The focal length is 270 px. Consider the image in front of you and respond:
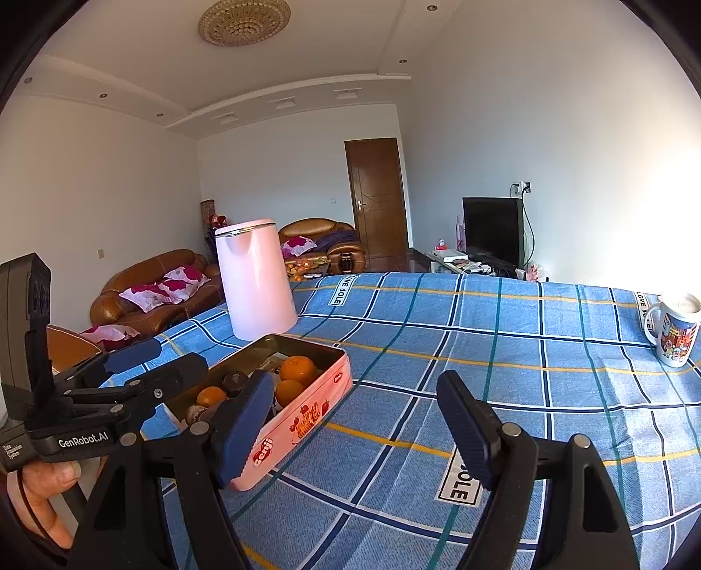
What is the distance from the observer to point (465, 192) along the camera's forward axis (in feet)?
7.52

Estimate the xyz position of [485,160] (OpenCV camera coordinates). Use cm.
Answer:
(107.0, -114.8, 178.0)

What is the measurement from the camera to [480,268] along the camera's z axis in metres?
1.77

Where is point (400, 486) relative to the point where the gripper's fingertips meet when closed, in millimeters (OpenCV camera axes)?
(37, 115, 52)

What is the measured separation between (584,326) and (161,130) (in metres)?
4.78

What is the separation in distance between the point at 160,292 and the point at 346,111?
3.94 m

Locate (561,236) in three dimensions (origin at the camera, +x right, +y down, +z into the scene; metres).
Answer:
(1.182, -0.374, 1.169)

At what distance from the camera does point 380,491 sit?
180 millimetres

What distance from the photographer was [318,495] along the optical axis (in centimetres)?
18.2

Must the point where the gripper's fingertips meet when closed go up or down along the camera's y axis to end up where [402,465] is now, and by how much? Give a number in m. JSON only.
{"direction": "down", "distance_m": 0.107}

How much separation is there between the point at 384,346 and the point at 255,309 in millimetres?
242

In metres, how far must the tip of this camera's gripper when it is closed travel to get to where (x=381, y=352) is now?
0.27

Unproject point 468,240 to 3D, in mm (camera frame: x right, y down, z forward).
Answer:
(969, -520, 2093)

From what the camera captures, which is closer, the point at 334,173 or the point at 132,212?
the point at 132,212

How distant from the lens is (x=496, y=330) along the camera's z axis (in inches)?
15.02

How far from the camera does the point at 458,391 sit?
0.10 metres

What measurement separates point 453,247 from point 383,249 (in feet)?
6.27

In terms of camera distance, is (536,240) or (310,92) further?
(310,92)

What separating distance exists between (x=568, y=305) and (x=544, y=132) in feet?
4.61

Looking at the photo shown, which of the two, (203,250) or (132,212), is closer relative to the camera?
(132,212)

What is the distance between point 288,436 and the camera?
9.15 inches

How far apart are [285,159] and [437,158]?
8.247 feet

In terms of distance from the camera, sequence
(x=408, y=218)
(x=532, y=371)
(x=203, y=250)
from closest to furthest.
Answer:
(x=532, y=371) → (x=203, y=250) → (x=408, y=218)

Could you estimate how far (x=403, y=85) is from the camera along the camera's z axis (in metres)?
2.99

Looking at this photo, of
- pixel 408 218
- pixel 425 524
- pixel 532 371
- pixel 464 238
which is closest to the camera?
pixel 425 524

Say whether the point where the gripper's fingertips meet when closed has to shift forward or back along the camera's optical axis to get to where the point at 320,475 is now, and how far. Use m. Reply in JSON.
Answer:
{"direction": "forward", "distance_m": 0.073}

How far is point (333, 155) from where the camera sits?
4008 millimetres
